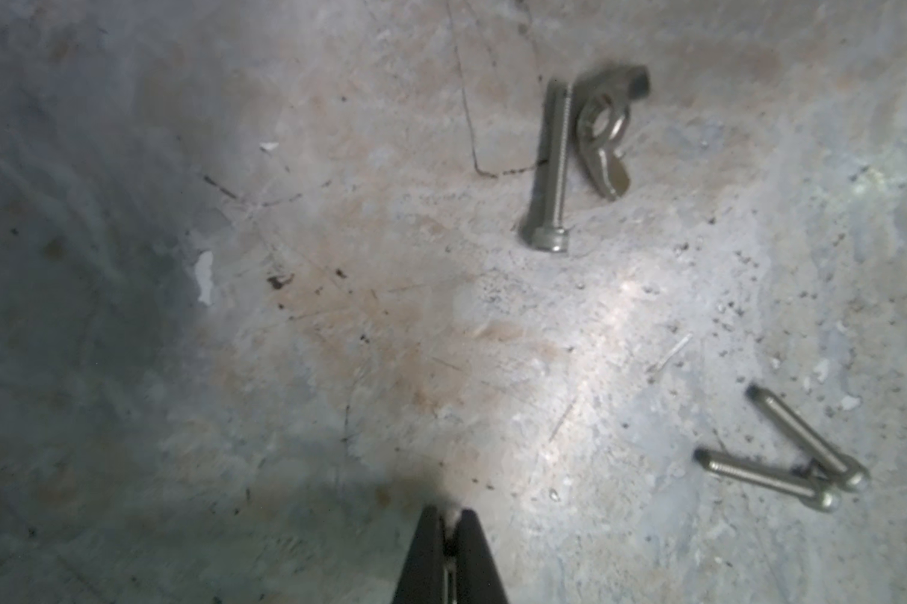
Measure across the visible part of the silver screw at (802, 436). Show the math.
Actual size ~ 4.1 cm
Opposite edges: (746, 391), (865, 487)
Apparent size = sqrt((865 - 746)**2 + (487 - 391)**2) = 153 px
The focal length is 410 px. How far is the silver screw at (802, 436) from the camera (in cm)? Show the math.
Distance = focal length * actual size / apparent size = 410 * 4.1 / 153 = 11.0 cm
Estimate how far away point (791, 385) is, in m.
0.111
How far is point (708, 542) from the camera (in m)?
0.117
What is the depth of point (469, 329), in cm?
10.2
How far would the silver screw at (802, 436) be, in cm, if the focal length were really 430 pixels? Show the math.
Distance = focal length * actual size / apparent size = 430 * 4.1 / 153 = 11.5 cm
